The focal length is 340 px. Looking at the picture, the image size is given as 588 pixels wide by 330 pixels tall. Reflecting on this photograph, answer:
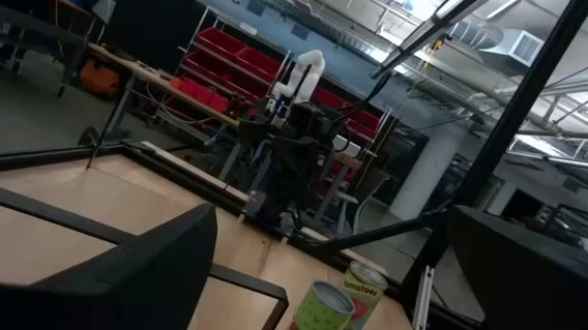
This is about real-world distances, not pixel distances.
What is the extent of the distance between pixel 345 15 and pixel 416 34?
50.34 inches

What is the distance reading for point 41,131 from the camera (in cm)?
269.6

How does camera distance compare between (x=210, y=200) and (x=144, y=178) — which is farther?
(x=210, y=200)

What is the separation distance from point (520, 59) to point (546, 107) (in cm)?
102.3

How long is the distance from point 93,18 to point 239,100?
1.901m

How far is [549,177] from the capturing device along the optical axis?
4177mm

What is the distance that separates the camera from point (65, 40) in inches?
141.74

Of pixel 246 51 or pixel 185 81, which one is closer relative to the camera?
pixel 185 81

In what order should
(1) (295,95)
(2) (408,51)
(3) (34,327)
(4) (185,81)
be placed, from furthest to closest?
(2) (408,51) → (4) (185,81) → (1) (295,95) → (3) (34,327)

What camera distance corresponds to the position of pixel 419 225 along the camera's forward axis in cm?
78.7

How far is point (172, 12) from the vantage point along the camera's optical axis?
4.069 meters

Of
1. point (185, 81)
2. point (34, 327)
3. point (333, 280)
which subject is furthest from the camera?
point (185, 81)

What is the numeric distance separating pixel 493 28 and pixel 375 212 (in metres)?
2.621

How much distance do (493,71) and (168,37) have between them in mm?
3915

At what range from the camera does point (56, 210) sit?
5.78 inches

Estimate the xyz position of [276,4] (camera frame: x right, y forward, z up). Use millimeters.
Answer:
(-241, 4796, 2299)

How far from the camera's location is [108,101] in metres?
4.448

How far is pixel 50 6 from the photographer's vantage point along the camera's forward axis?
3482 mm

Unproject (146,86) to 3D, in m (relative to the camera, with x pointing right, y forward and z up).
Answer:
(-1.625, 3.758, 0.869)

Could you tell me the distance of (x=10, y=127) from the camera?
2496mm

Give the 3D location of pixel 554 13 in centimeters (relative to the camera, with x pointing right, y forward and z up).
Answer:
(219.9, 270.3, 127.7)

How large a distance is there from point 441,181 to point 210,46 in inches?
140.43
